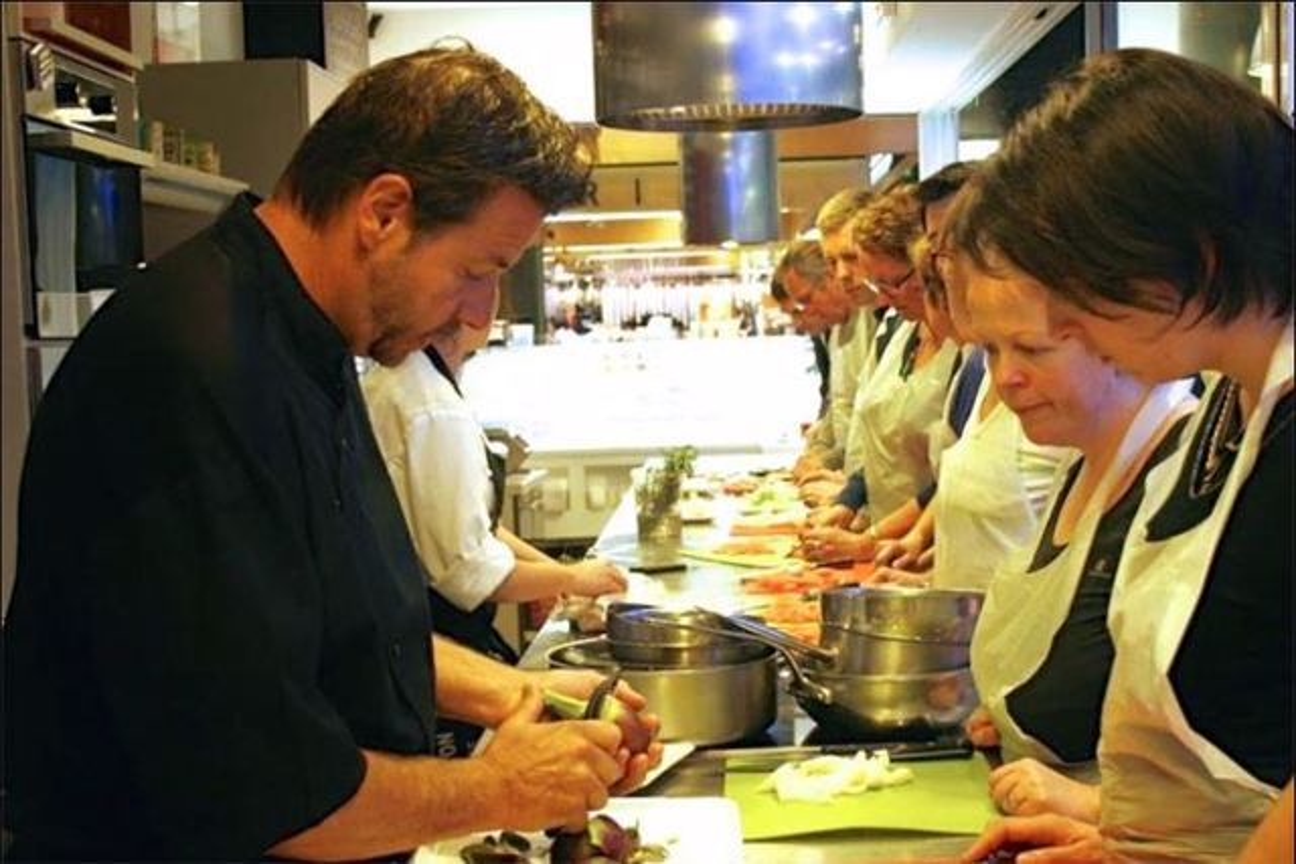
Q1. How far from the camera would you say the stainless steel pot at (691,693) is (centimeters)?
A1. 286 cm

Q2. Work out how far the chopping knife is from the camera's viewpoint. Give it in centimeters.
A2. 282 cm

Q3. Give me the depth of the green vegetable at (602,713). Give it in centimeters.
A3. 264 cm

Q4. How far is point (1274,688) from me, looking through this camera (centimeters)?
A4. 226 cm

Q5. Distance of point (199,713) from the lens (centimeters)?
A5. 229 cm

